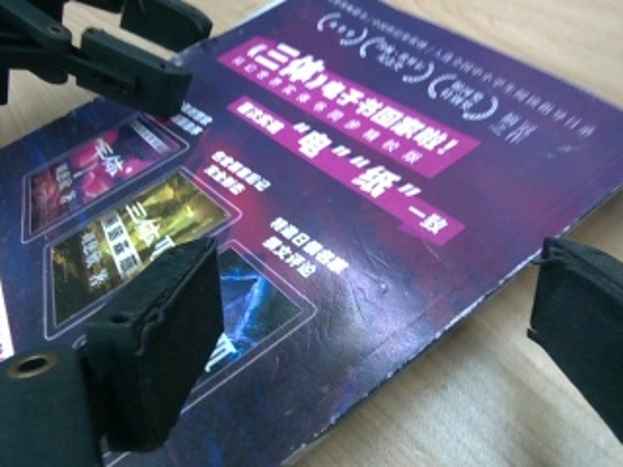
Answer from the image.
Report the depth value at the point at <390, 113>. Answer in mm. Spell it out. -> one hundred fifty-eight millimetres
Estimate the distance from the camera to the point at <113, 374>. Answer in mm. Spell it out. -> sixty-four millimetres
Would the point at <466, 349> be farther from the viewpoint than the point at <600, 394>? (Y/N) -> Y
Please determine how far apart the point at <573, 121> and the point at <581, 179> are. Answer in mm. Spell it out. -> twenty-six millimetres
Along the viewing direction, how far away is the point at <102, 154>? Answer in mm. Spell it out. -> one hundred eighty-four millimetres
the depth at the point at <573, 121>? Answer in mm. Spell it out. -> one hundred thirty-five millimetres
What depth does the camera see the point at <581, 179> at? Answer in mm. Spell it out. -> one hundred twenty-two millimetres
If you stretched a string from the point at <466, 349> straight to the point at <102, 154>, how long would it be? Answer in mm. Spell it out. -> one hundred sixty-two millimetres
